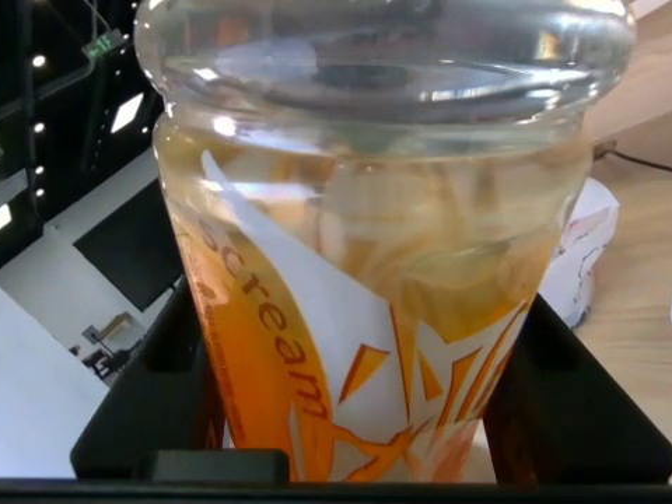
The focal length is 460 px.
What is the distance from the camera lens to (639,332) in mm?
388

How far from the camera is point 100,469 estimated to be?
0.062 metres

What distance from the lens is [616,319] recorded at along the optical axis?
41.3 centimetres

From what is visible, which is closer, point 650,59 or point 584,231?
point 584,231

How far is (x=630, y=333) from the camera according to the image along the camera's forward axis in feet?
1.289

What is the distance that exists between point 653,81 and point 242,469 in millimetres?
738

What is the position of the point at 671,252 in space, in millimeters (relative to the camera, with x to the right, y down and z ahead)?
(306, 1, 432)

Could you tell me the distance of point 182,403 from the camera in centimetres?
7.2

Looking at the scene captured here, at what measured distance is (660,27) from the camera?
1.848 feet

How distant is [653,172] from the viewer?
1.800ft

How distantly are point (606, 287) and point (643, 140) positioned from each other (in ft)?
0.922

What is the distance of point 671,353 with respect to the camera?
0.355 m

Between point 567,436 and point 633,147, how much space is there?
0.676 meters

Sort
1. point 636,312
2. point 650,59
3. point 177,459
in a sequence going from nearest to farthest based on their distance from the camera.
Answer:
point 177,459 < point 636,312 < point 650,59

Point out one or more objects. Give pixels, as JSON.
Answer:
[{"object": "bottle", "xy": [378, 280]}]

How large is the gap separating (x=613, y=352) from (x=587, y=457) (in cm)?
38.4

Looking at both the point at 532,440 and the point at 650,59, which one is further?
the point at 650,59

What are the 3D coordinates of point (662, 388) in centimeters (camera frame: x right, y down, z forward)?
(23.4, 9.8, 33.9)
